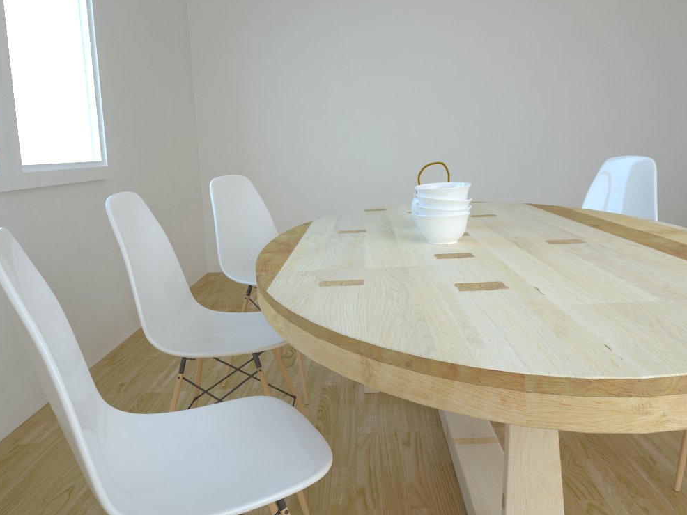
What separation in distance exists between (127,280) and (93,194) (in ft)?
2.02

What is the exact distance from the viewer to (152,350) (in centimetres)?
325

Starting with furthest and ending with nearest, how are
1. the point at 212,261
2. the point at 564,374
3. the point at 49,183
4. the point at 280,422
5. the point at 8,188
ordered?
the point at 212,261 > the point at 49,183 > the point at 8,188 > the point at 280,422 > the point at 564,374

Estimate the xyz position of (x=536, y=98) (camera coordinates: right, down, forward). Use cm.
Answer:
(156, -129, 492)

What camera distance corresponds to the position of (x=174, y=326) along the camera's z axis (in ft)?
6.17

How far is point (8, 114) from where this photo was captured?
2.28m

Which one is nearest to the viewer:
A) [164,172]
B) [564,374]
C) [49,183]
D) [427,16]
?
[564,374]

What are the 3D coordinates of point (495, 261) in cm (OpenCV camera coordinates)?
(34, 1, 139)

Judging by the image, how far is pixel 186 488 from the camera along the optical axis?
41.3 inches

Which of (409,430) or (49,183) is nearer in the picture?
(409,430)

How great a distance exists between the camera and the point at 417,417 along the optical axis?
2.30m

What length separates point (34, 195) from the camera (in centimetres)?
255

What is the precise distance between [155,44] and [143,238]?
2.70 m

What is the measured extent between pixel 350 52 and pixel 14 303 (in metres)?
4.45

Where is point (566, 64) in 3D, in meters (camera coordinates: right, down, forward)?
(1.79, -1.55, 4.86)

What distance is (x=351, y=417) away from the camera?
233cm

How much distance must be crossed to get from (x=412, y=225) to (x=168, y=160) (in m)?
2.71

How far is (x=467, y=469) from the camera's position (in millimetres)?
1744

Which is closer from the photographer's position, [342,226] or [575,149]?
[342,226]

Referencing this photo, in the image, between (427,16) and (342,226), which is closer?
(342,226)

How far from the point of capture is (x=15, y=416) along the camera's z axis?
2.39 metres

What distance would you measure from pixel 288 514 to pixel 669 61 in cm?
505

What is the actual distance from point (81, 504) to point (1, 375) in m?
0.73
